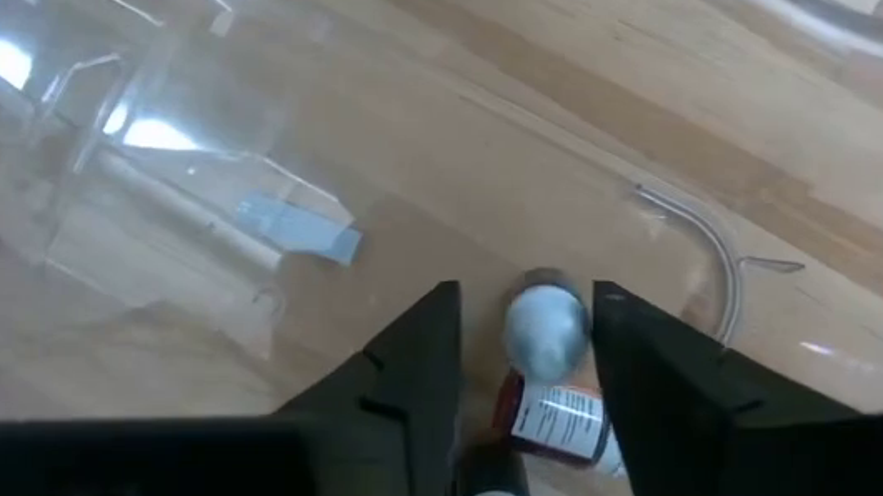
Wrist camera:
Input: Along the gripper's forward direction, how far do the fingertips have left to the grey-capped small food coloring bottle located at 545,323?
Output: 0.013 m or so.
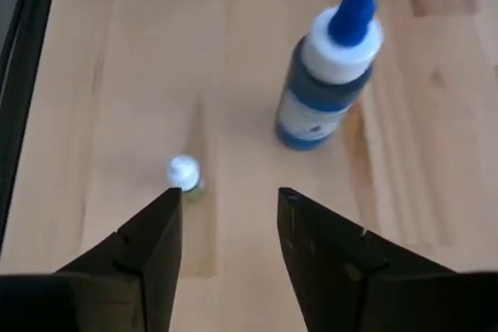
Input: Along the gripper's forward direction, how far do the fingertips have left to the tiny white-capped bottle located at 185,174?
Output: 0.063 m or so.
